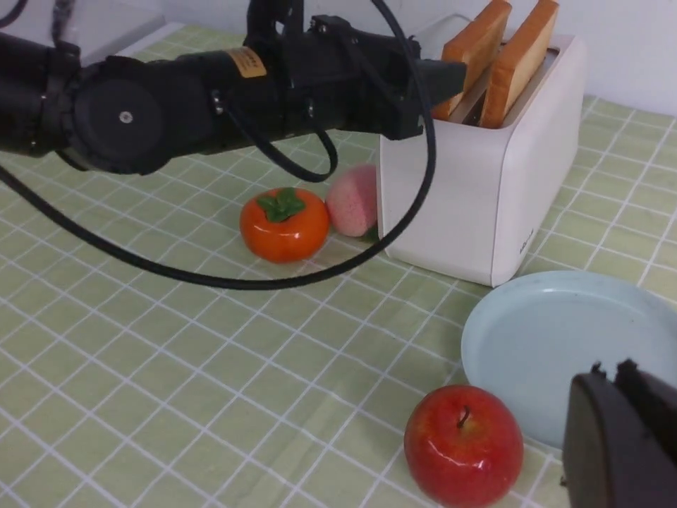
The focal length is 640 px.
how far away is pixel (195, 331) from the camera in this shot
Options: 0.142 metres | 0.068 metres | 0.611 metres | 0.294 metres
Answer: 0.611 metres
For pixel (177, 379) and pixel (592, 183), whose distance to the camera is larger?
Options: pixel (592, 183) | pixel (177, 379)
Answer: pixel (592, 183)
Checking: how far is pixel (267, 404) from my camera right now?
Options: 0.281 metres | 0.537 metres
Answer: 0.537 metres
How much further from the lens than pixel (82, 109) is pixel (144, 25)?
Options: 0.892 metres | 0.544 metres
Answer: 0.892 metres
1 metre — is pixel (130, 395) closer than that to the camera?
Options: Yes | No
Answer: Yes
